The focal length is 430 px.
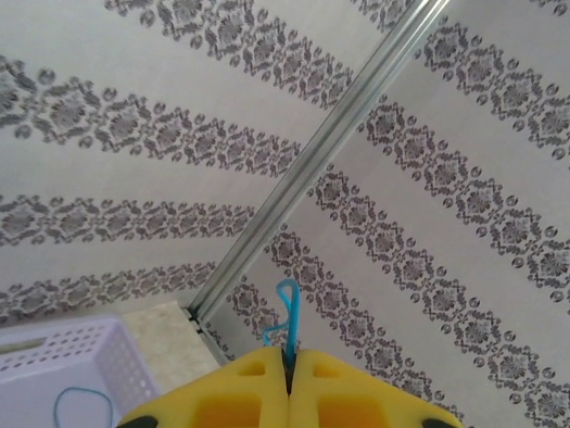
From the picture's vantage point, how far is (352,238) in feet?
2.241

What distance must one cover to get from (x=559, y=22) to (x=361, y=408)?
621 mm

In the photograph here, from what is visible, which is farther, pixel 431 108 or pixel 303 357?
pixel 431 108

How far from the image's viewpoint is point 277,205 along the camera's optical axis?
738mm

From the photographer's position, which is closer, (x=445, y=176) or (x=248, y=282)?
(x=445, y=176)

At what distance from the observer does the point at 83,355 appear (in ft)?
1.871

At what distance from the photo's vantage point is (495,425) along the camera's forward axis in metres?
0.569

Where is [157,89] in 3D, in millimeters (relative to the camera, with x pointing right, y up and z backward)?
(-129, 126, -433)

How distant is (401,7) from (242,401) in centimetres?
63.8

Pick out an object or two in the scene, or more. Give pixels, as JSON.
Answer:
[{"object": "blue cable", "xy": [293, 316]}]

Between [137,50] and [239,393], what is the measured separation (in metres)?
0.385

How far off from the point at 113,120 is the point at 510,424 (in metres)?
0.615

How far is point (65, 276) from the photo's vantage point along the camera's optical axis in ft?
1.770

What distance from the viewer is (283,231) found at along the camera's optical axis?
75.3 cm

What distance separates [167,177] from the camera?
53.6cm

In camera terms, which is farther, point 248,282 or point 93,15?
point 248,282

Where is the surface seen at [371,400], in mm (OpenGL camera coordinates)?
(15, -31, -71)

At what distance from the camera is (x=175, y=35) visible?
15.85 inches
